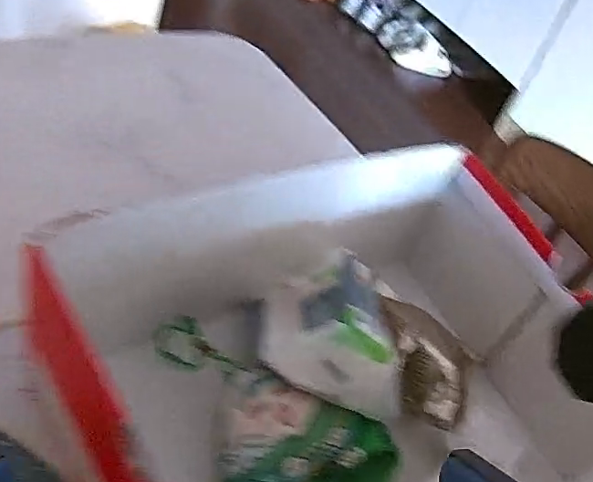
Operator: Where in the image do you see a green packet, and how far from the camera (in mm)?
Robot: (x=309, y=449), 331 mm
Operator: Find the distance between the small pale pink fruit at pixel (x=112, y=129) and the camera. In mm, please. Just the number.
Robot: not in view
Operator: Which of these two is further from the camera: point (x=493, y=47), point (x=353, y=478)?
Robot: point (x=493, y=47)
Operator: distance from camera to point (x=508, y=74), in mm? Just the number.
Robot: 2050
